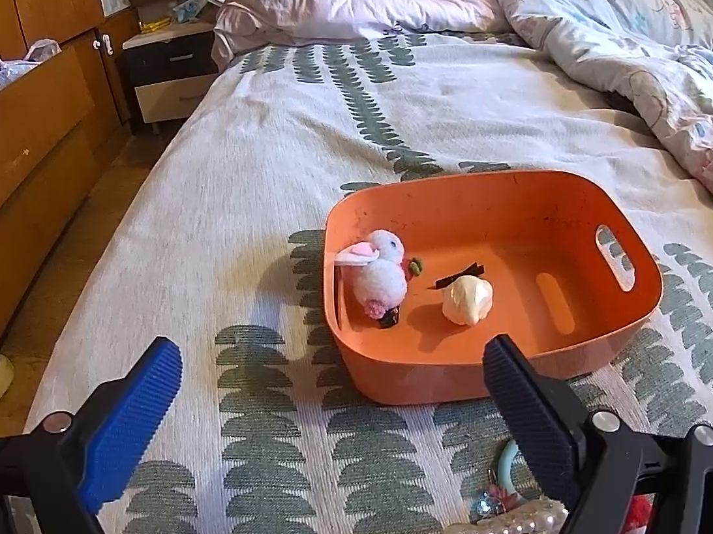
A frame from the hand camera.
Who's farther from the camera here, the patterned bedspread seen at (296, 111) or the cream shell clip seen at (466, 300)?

Farther: the patterned bedspread

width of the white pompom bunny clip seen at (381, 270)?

Roughly 0.040 m.

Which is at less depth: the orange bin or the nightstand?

It looks like the orange bin is nearer.

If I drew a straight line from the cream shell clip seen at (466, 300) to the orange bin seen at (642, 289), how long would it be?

About 0.118 m apart.

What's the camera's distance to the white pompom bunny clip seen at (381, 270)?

The white pompom bunny clip seen at (381, 270) sits about 0.256 m away.

